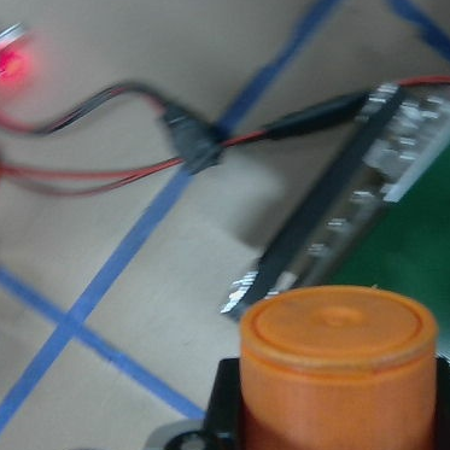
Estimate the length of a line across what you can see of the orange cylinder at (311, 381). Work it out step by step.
Actual size ~ 4.4 cm
Opposite edges: (241, 381), (434, 381)
Apparent size = 434 - 241 = 193 px
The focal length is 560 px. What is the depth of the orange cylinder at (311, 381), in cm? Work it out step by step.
Depth = focal length * actual size / apparent size = 560 * 4.4 / 193 = 12.8 cm
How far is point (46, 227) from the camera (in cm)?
30.0
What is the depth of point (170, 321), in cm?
31.1
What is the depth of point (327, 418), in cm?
11.7
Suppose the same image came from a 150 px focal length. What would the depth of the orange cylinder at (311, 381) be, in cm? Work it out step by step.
Depth = focal length * actual size / apparent size = 150 * 4.4 / 193 = 3.4 cm
